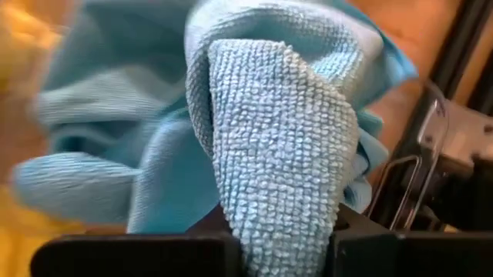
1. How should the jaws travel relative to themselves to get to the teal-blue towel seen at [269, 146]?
You'd move 1 centimeter to the left, 3 centimeters up and 3 centimeters back.
